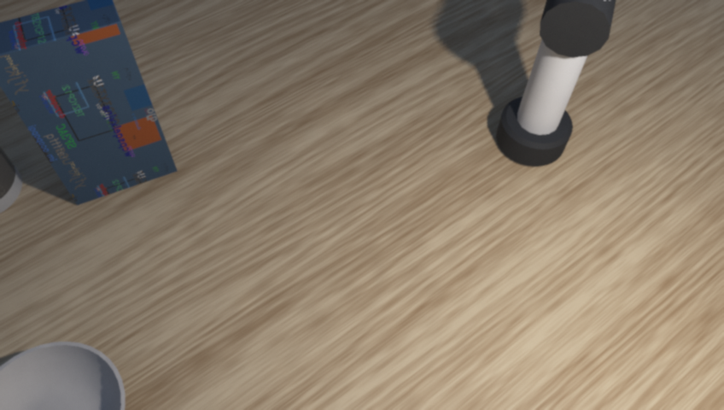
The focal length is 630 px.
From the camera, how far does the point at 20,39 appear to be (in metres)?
0.450

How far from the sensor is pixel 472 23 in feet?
2.443

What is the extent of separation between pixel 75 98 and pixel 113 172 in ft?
0.318

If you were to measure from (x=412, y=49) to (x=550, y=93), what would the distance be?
20.8 centimetres

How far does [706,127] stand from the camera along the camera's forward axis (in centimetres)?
66.0

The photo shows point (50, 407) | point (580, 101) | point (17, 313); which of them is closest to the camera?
point (50, 407)

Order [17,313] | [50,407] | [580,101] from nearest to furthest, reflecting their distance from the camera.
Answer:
[50,407], [17,313], [580,101]

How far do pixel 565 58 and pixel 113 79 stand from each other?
0.369 m

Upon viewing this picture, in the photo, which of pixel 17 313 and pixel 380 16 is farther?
pixel 380 16

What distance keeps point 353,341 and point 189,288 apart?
0.151m

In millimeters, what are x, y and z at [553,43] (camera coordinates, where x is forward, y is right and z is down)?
(505, 154, -130)

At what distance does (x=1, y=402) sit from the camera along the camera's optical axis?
18.70 inches

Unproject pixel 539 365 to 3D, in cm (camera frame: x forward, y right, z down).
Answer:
(51.3, 14.5, 13.1)

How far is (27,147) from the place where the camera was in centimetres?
63.0

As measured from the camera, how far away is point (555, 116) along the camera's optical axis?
1.917 ft

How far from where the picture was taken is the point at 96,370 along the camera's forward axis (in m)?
0.489

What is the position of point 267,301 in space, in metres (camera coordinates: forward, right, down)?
(0.540, -0.081, 0.083)

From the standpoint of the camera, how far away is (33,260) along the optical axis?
0.559 metres

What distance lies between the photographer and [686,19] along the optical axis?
2.479ft

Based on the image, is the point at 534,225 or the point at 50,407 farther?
the point at 534,225

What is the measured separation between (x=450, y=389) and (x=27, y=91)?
1.309ft

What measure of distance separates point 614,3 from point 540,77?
0.286 feet
